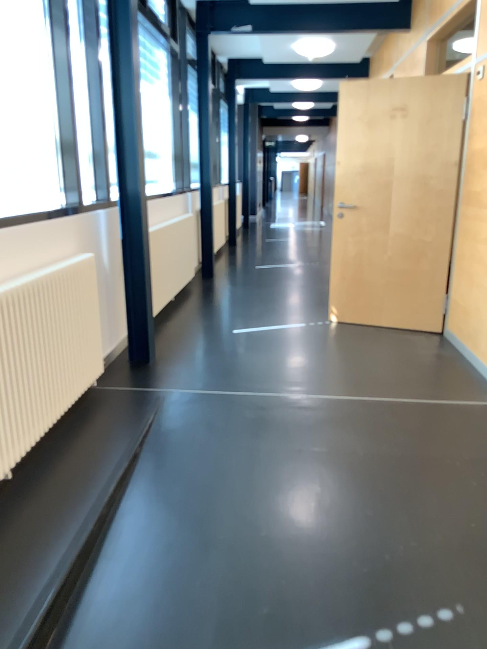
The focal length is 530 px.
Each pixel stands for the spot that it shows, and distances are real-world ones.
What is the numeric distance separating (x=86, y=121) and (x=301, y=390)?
232cm

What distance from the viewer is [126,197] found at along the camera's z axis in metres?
3.55

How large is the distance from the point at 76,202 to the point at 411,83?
2.72 meters

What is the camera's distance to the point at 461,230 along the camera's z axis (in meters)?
4.07

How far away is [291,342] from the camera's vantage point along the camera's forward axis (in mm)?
4207

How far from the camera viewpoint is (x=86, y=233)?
10.5 ft

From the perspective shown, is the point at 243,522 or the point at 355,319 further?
the point at 355,319

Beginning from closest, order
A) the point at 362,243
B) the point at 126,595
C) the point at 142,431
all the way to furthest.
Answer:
1. the point at 126,595
2. the point at 142,431
3. the point at 362,243

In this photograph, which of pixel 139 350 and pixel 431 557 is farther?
pixel 139 350

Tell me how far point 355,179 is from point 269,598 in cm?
349

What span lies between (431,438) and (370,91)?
9.43 feet

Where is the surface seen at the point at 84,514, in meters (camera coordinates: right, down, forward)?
(-0.63, 0.78, 2.10)

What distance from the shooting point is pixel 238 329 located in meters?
4.52

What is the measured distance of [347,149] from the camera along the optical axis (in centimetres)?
443

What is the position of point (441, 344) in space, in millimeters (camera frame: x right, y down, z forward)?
(1556, 215, 4145)

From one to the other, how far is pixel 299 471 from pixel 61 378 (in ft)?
4.14

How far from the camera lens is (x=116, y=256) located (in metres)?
3.70

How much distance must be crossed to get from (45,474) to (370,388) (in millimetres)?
1979

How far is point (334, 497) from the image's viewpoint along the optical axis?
2.33 metres

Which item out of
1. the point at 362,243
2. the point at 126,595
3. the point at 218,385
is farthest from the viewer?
the point at 362,243

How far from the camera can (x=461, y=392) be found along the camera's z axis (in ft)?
10.7

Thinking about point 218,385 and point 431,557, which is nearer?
point 431,557

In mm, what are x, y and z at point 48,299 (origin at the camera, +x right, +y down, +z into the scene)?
(-917, -86, 2500)
